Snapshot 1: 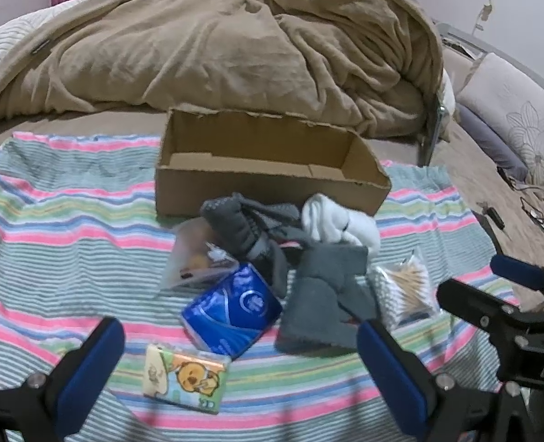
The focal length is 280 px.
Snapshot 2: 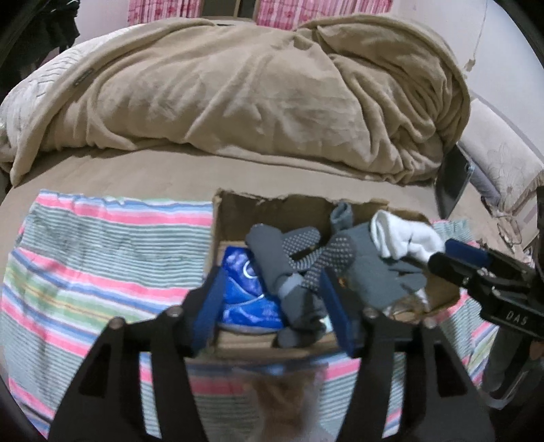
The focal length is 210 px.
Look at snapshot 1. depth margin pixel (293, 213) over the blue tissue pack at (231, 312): 6.1 cm
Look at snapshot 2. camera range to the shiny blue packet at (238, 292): 16.2 cm
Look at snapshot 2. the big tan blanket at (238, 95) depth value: 27.5 cm
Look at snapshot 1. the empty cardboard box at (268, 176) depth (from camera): 25.5 cm
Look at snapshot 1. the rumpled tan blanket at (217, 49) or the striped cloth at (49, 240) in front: the striped cloth
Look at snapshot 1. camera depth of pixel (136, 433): 14.1 cm
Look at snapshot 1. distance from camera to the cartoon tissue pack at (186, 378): 17.4 cm
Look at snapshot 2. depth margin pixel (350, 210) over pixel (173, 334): 12.0 cm
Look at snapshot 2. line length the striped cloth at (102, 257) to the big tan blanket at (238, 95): 29.0 cm
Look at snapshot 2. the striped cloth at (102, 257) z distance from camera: 17.5 cm
